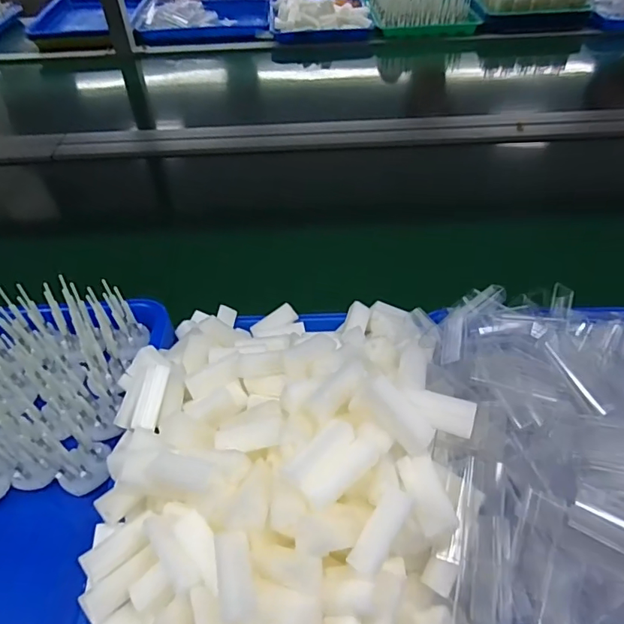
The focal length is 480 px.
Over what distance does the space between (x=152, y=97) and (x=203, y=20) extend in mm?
242

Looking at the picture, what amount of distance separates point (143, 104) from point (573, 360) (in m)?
1.239

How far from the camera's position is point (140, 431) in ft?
1.065

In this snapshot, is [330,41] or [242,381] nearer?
[242,381]

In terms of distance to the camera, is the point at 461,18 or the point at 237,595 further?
the point at 461,18

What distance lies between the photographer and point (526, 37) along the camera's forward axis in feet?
4.010

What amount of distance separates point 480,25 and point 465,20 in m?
0.040

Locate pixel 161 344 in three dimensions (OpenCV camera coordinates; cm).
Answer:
(-12.7, 2.8, 40.9)

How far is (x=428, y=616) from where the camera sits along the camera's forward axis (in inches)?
10.17

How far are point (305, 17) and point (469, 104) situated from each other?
3.230 feet

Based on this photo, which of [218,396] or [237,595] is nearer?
[237,595]

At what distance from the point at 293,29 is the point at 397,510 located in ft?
3.999

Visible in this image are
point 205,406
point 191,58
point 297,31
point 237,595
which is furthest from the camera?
point 191,58

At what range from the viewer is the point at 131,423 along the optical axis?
33.0cm

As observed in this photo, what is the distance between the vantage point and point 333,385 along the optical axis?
30.3 cm

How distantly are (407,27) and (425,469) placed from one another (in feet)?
3.951

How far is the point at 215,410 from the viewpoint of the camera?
334 millimetres

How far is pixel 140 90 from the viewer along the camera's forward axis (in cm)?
122.6

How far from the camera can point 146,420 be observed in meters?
0.330

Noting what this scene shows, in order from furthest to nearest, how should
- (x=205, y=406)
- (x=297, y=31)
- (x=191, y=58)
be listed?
(x=191, y=58) > (x=297, y=31) > (x=205, y=406)

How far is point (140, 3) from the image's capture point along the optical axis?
127.5 centimetres

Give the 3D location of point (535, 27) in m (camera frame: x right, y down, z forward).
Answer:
(0.556, -0.706, 1.204)

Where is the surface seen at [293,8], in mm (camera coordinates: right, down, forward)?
(-46, -764, 1210)
